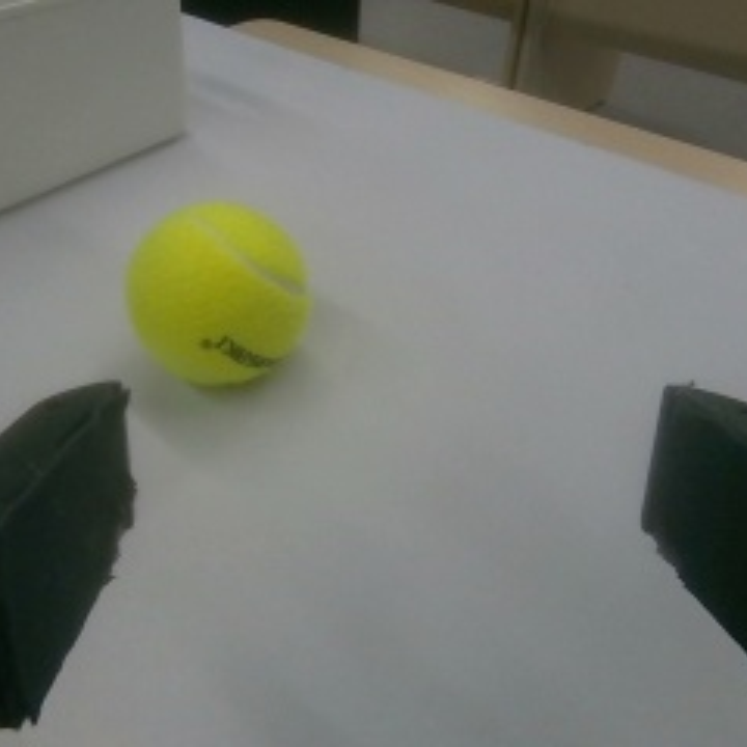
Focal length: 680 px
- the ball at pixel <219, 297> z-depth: 22.1 centimeters.
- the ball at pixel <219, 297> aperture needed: 6.3 centimeters.
